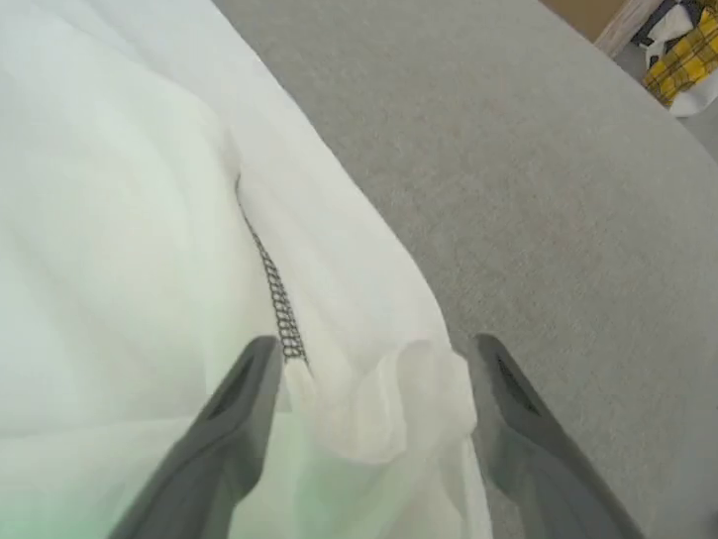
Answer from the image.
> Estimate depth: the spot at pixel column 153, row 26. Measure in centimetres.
21.4 centimetres
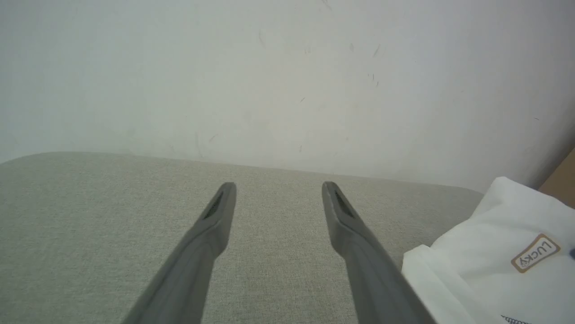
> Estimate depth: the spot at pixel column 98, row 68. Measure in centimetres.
42.8 centimetres
